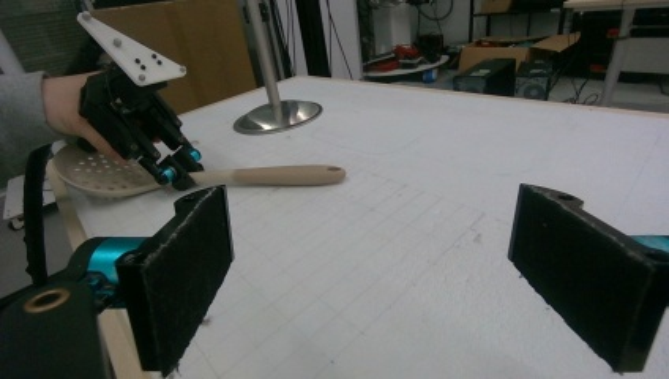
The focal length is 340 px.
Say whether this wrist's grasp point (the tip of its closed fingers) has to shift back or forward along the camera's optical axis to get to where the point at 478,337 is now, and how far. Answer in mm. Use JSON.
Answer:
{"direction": "forward", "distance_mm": 68}

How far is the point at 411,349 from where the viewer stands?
18.0 cm

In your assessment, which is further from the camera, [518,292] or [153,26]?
[153,26]

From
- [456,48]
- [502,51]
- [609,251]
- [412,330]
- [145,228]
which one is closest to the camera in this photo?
[609,251]

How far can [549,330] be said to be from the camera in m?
0.177

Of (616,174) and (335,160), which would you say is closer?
(616,174)

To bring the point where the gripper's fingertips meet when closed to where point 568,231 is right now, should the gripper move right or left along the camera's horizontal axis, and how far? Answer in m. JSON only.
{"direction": "right", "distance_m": 0.044}

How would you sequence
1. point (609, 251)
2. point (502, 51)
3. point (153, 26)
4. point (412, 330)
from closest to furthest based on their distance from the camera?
1. point (609, 251)
2. point (412, 330)
3. point (153, 26)
4. point (502, 51)

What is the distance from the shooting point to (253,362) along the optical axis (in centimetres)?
18.7

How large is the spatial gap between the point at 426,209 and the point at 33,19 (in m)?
3.095

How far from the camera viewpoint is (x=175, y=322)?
0.070 meters

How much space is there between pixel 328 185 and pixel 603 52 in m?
2.751

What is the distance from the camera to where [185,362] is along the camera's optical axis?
19.4cm

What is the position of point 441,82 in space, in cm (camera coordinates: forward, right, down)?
(269.9, 84.2, -83.5)

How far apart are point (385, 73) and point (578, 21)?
53.36 inches

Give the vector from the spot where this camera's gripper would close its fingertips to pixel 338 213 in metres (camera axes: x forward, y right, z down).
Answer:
(0.187, -0.005, 0.015)

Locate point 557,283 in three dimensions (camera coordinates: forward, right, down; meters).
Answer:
(0.081, 0.053, 0.023)

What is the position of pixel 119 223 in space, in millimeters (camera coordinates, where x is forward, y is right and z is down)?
(344, -217, 35)

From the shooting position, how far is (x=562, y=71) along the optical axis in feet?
7.566

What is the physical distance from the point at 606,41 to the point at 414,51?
130.3 centimetres

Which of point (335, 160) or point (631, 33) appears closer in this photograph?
point (335, 160)

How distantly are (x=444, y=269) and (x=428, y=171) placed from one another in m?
0.135

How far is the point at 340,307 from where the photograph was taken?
21.2 cm

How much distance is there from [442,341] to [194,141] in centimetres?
46.5

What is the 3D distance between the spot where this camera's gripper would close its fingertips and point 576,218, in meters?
0.058

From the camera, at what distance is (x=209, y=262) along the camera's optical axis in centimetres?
8.6

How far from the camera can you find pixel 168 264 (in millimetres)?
68
